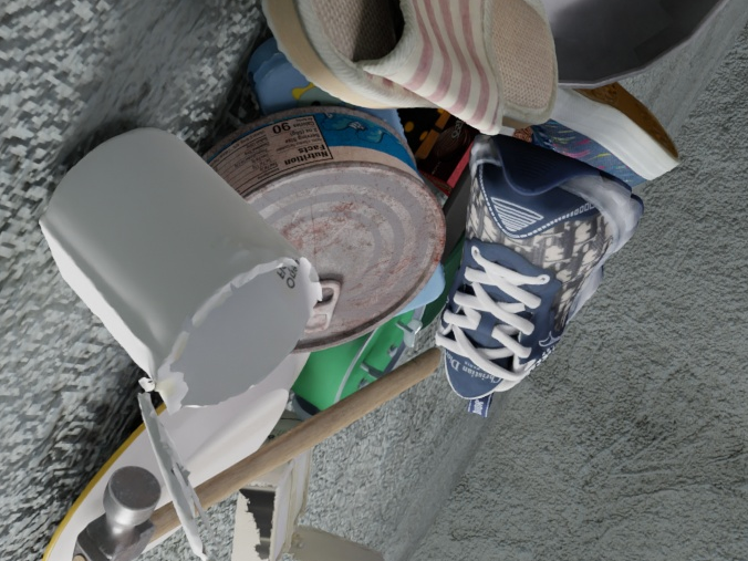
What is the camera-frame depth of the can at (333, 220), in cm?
50.5
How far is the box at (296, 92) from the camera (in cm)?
54.1
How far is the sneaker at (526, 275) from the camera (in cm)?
62.7
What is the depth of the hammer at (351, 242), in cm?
61.9
